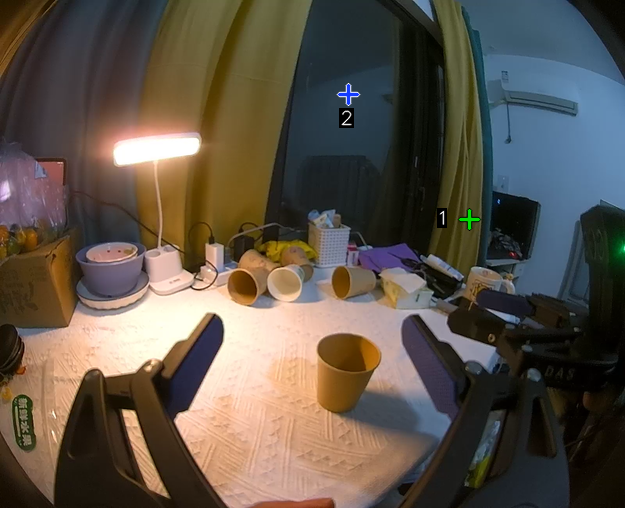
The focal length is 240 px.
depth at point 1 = 105.2cm.
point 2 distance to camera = 82.4cm.
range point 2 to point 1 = 86.0cm.
